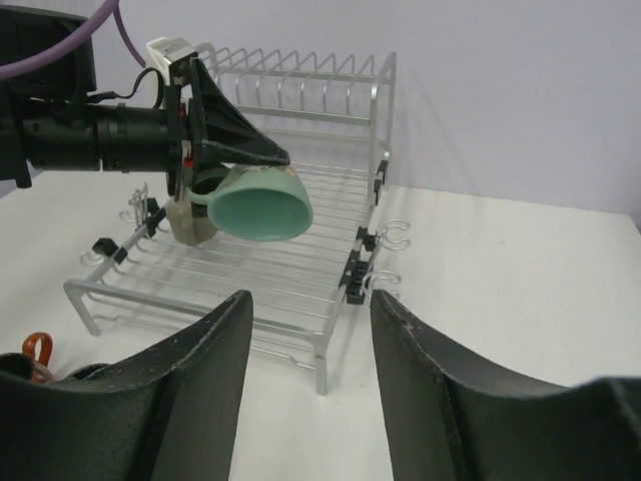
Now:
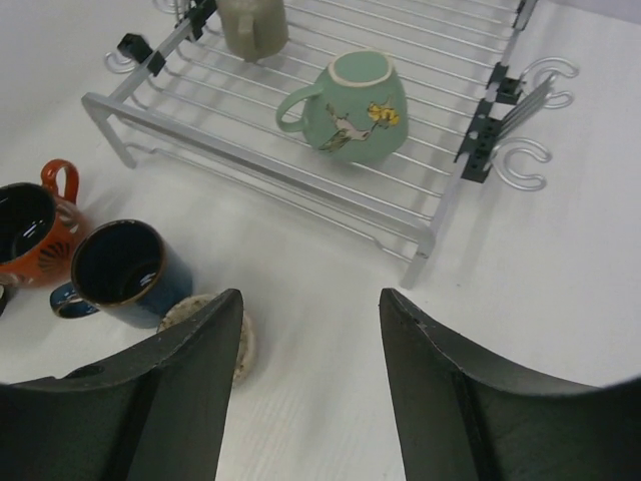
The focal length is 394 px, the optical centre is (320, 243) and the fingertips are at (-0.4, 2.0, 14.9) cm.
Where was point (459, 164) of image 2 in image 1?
[340, 294]
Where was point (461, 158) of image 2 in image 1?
[341, 289]
